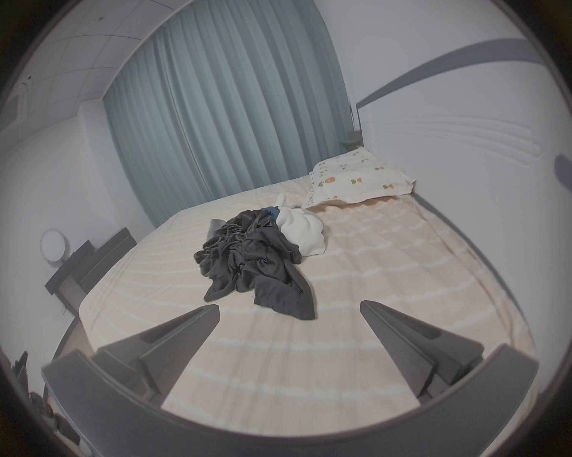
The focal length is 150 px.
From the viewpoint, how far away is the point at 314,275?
36.2 cm

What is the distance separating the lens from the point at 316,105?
115.5 centimetres

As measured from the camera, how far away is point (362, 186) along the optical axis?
0.560m

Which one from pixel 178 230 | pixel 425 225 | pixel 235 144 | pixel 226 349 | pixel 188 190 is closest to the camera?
pixel 226 349

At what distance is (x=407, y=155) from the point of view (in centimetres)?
45.1

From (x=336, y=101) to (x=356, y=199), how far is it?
118.8 cm

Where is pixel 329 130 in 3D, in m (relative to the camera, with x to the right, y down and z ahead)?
(0.414, -0.936, 1.288)

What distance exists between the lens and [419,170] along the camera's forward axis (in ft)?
1.330

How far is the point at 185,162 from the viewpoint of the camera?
63.20 inches

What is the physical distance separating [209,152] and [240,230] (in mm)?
1515

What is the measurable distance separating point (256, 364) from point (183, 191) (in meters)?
2.238

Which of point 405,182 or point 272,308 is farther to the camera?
point 405,182

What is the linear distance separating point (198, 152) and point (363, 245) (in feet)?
6.215

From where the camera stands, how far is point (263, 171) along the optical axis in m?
1.554

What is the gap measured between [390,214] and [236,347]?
1.873ft

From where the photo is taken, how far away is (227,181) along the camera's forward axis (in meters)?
1.685

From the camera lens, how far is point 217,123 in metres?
1.323

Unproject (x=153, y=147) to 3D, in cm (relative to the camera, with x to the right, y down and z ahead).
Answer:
(-177.9, -109.9, 153.1)

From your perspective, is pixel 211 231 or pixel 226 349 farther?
pixel 211 231

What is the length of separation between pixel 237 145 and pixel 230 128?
7.86 inches

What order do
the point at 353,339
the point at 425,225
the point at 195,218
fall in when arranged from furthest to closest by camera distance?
the point at 195,218, the point at 425,225, the point at 353,339

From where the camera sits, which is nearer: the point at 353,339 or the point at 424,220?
the point at 353,339

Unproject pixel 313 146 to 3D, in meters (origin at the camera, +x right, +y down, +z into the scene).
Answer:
(0.269, -0.806, 1.381)
